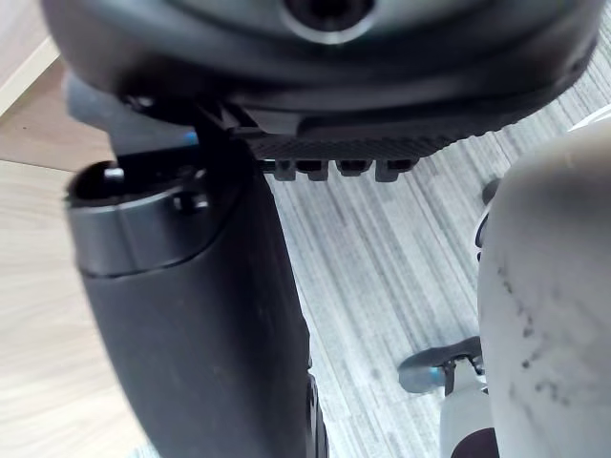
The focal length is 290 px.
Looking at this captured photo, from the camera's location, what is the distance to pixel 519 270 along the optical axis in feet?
0.388

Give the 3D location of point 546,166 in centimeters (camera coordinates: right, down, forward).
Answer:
(10.3, -3.0, 12.6)

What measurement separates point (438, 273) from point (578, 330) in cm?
54.1

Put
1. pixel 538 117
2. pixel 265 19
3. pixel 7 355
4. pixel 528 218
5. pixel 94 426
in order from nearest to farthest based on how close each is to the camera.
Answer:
pixel 265 19 → pixel 528 218 → pixel 7 355 → pixel 94 426 → pixel 538 117

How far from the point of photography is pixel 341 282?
67.5 cm

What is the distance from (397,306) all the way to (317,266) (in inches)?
7.95

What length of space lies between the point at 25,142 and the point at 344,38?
1.881 ft

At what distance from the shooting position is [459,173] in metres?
0.582

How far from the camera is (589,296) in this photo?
9.2cm

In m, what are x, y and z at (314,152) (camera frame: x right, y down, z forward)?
(0.001, -0.024, 0.082)

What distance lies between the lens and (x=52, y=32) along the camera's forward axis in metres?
0.046

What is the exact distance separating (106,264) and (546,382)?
0.427ft

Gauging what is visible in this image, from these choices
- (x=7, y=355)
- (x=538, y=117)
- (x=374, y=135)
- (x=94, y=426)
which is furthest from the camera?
(x=538, y=117)

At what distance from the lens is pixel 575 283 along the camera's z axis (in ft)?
0.318

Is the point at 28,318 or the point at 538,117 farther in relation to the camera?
the point at 538,117

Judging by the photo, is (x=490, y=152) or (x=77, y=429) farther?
(x=490, y=152)

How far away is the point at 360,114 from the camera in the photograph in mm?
57

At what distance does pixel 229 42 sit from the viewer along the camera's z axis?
0.143ft

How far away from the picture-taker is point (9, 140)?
38.1 centimetres

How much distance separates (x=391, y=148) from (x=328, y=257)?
61.0 cm

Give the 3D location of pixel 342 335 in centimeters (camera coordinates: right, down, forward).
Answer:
(7.1, 23.6, 67.9)

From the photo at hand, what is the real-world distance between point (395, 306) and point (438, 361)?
0.429 feet

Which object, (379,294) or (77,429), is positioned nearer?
(77,429)
